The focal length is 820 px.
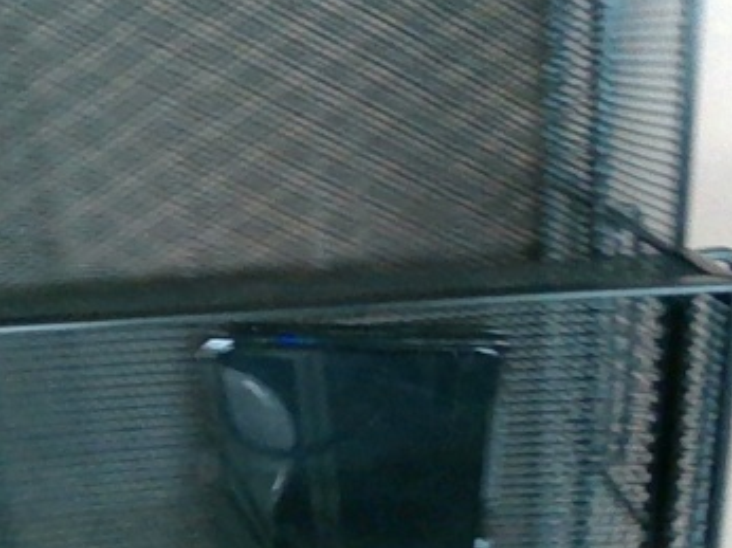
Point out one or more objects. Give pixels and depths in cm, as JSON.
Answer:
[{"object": "slim phone", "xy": [356, 510], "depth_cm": 20.3}]

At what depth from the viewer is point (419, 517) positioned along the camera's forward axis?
0.204 metres

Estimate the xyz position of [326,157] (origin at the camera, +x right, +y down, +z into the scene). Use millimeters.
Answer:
(-15, -44, 312)

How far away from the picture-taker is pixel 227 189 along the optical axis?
31.2cm

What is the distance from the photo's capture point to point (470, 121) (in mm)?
312

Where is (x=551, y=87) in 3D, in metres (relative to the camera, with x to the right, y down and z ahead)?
(0.068, -0.069, 0.306)

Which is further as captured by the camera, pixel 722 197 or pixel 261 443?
pixel 722 197

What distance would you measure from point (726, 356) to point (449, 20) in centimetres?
16.9

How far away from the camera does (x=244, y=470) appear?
0.650 ft

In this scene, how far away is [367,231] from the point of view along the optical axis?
0.321 meters

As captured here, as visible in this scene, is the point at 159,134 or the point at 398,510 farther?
the point at 159,134

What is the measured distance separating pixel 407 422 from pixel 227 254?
0.146 m

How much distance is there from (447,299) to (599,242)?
0.104m

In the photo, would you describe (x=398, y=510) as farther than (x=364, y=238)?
No

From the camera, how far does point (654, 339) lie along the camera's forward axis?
0.694ft

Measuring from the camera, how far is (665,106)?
204 mm

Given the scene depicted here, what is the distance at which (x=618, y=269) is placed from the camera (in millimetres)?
187

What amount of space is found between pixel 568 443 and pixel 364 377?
14.0 centimetres
